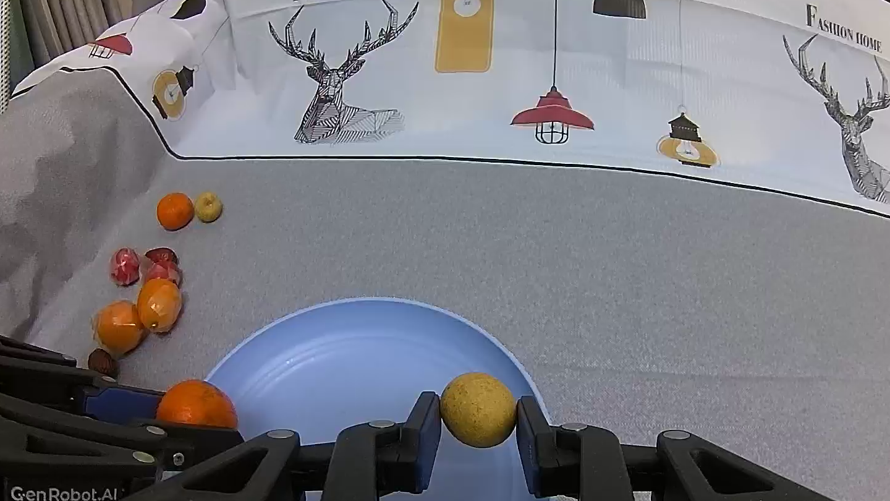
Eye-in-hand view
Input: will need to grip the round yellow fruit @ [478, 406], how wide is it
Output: Just about 2.5 cm.
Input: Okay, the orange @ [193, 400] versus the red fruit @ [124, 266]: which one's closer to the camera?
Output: The orange, it seems.
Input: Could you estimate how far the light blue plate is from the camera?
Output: The light blue plate sits about 26.0 cm away.
